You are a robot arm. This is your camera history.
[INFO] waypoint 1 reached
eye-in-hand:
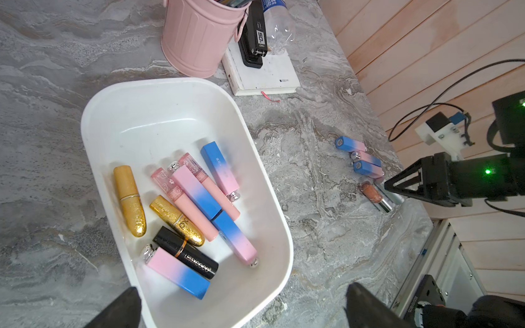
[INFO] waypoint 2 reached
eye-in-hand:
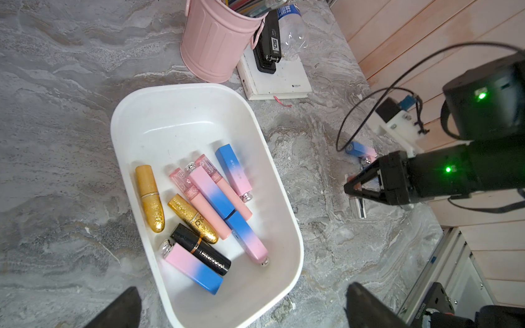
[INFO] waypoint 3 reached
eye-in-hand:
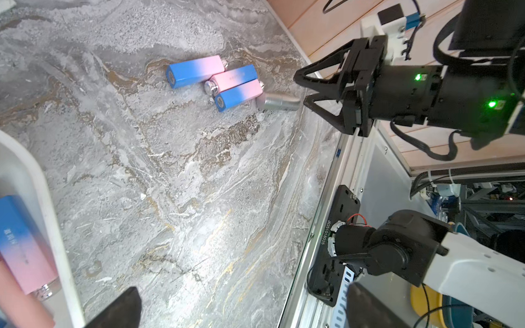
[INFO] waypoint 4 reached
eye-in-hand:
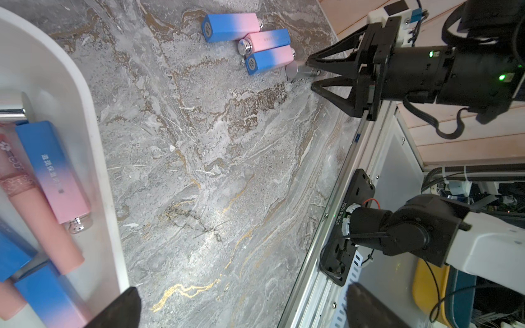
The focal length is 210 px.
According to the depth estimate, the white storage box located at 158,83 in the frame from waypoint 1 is 0.22 m from the camera.
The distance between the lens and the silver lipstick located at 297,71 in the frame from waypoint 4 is 0.32 m.
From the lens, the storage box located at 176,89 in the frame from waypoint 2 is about 0.23 m away.
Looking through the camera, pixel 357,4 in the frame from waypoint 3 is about 0.39 m away.
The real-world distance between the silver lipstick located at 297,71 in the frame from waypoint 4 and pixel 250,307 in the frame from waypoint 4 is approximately 0.31 m.
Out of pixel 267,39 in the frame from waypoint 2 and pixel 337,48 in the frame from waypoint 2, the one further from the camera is pixel 337,48 in the frame from waypoint 2.
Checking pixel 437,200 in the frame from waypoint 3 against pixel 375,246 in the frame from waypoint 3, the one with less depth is pixel 375,246 in the frame from waypoint 3.
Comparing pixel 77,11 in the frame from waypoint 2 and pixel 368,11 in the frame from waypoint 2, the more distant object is pixel 368,11 in the frame from waypoint 2.
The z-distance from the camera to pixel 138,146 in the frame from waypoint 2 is 0.25 m.
